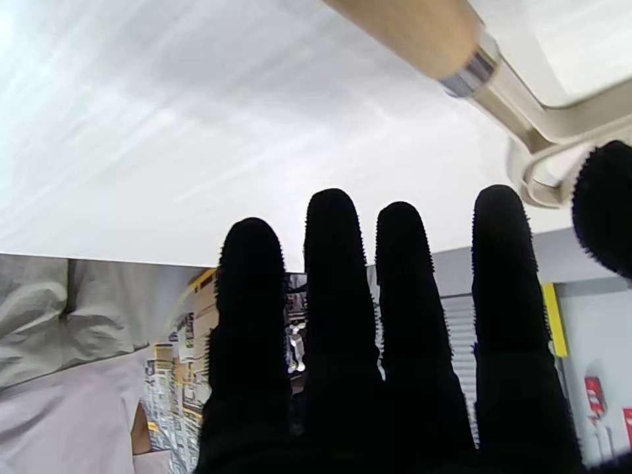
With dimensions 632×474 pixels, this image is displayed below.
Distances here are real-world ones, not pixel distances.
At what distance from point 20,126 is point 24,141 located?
15 millimetres

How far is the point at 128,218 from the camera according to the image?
0.32 metres

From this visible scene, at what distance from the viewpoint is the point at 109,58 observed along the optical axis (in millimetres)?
139

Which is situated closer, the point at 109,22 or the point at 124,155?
the point at 109,22

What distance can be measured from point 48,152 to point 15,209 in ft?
0.36

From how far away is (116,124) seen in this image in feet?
0.59

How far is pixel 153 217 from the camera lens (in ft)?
1.05

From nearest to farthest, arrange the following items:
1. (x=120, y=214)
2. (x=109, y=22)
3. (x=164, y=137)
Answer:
(x=109, y=22)
(x=164, y=137)
(x=120, y=214)

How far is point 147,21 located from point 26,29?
0.04 metres

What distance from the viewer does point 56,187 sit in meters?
0.25

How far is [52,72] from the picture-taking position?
0.14 m

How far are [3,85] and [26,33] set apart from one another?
36 millimetres

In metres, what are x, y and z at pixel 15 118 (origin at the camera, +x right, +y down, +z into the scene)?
(-0.131, -0.052, 0.173)

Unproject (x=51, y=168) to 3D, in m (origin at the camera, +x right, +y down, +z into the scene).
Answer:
(-0.148, -0.039, 0.221)

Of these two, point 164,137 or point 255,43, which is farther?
point 164,137

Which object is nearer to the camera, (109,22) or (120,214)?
(109,22)

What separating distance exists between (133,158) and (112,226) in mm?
150

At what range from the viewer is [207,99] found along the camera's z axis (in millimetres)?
165

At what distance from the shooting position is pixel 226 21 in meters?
0.12

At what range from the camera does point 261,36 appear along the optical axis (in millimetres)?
130

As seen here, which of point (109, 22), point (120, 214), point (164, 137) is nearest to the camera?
point (109, 22)

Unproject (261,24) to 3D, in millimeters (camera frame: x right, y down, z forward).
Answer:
(-18, -72, 124)

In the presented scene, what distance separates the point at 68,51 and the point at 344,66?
9.8cm
